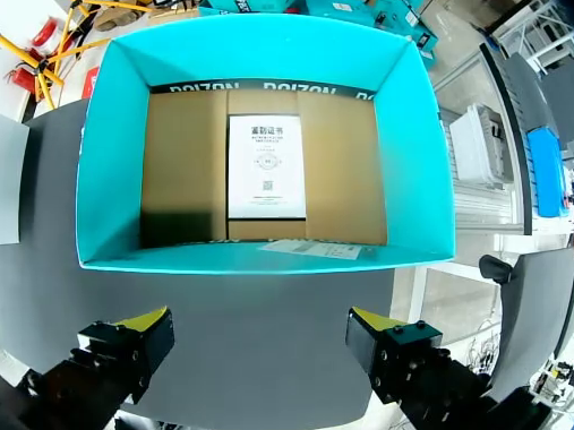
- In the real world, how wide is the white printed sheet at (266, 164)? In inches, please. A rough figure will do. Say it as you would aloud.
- four inches
